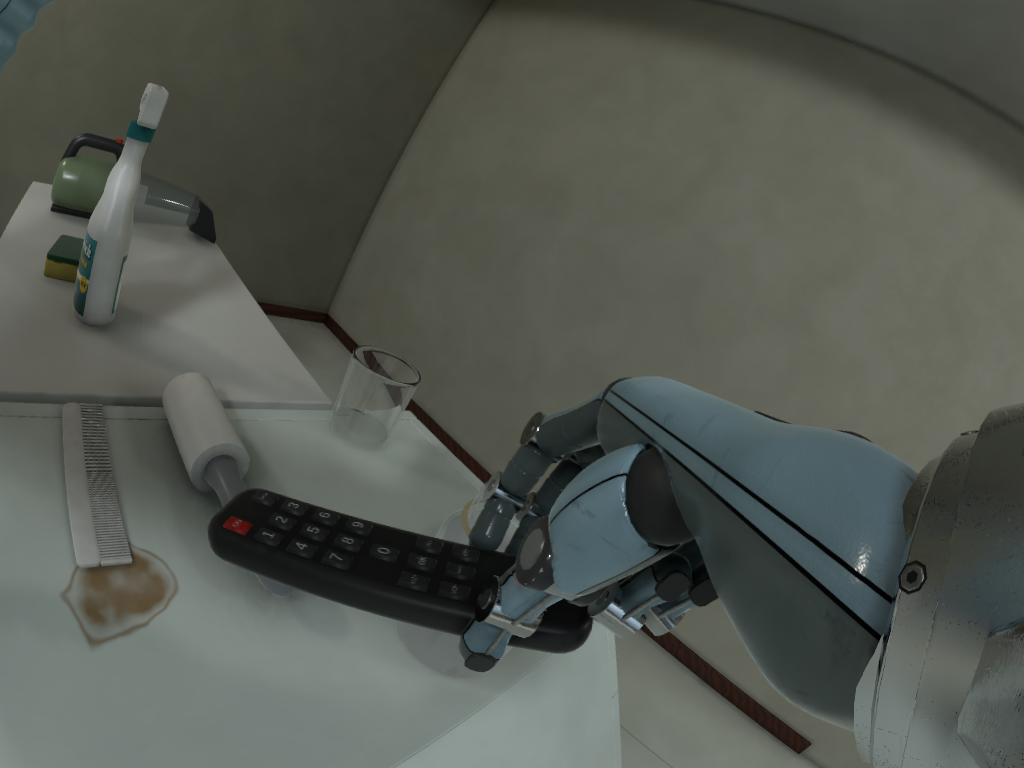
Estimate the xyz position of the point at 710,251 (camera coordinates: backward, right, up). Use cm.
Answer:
(-167.8, 77.0, 51.4)

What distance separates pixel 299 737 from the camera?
19.1cm

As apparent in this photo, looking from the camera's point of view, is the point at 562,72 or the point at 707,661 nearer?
the point at 707,661

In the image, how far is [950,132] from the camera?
108.3 cm

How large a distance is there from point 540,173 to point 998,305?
6.788 ft

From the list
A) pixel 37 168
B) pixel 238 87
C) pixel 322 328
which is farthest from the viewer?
pixel 322 328

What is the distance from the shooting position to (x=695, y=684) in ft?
5.010

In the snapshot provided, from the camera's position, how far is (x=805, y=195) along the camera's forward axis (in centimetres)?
146.1

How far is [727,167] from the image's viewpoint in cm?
163.3

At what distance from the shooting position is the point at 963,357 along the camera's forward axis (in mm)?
1119

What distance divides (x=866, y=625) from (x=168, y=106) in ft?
8.565

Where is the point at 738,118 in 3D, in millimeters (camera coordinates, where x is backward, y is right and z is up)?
(-1597, 940, 1102)

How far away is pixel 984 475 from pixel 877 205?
1.934 meters

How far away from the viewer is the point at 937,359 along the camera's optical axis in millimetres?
1181

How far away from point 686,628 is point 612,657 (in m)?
1.499

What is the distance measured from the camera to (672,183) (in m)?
1.765

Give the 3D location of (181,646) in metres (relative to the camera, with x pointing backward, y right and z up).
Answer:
(-0.197, -0.191, -0.152)

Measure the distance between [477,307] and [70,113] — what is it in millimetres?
2258

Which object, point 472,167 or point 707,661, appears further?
point 472,167

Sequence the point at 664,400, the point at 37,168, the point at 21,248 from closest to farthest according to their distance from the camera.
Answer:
the point at 664,400 → the point at 21,248 → the point at 37,168

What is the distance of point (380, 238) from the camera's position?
9.007 ft

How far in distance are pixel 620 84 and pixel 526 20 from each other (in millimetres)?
899
